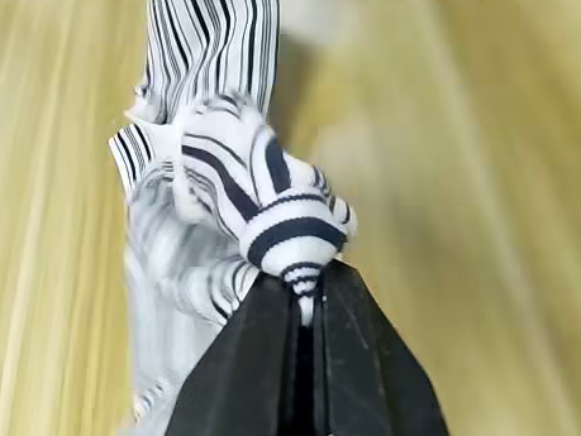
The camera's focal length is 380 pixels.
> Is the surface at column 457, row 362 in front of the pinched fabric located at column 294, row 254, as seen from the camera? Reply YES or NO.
NO
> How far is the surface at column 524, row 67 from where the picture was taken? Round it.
20 centimeters
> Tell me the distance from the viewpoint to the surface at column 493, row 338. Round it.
16 centimeters
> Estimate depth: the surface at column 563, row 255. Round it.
16 centimeters
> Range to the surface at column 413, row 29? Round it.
25 centimeters
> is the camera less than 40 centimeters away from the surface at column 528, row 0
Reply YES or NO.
YES
